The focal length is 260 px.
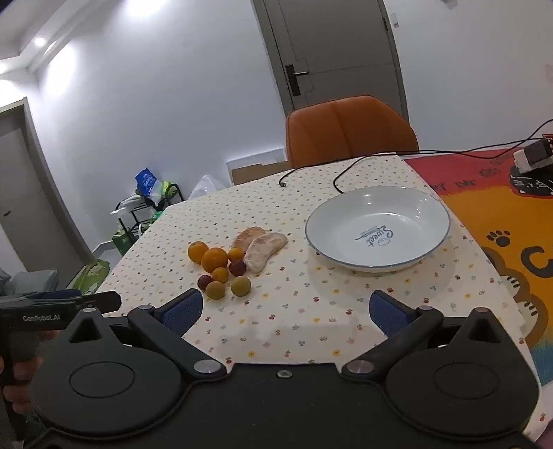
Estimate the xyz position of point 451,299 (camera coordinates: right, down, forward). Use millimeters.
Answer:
(195, 83, 236)

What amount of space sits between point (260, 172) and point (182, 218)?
4.279 feet

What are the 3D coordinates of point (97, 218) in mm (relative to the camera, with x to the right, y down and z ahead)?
(-1924, -69, 2320)

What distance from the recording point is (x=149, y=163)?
6.529 ft

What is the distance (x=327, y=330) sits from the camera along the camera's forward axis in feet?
0.852

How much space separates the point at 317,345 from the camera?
246 millimetres

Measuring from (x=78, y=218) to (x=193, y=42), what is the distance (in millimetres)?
2226

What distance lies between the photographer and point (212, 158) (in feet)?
6.385

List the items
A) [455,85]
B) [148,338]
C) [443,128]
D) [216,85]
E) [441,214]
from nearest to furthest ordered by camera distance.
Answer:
[148,338], [441,214], [455,85], [443,128], [216,85]

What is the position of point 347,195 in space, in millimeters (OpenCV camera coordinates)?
(121, -49, 433)

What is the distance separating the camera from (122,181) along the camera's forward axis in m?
2.084

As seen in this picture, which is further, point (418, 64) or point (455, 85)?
point (418, 64)

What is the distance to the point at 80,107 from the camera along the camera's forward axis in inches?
67.98

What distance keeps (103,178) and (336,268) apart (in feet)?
8.228

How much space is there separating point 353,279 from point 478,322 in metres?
0.254

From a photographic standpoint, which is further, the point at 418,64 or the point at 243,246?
the point at 418,64

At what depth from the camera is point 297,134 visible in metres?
0.766

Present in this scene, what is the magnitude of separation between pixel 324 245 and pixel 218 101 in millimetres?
1719

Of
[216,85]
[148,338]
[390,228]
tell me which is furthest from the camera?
[216,85]

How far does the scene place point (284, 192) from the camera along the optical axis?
61.0 centimetres

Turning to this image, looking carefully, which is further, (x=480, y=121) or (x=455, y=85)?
(x=455, y=85)

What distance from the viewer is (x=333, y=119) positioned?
0.824 m

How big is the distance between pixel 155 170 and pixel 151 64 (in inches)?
35.21
